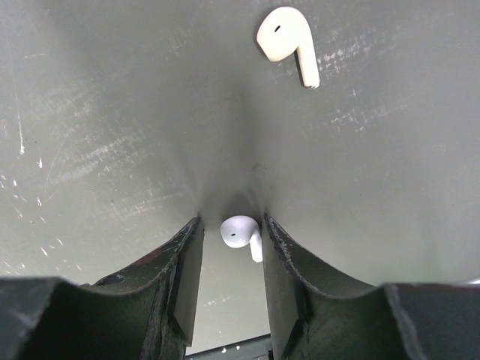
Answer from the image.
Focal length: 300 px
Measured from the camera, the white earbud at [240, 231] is 5.8 inches away.
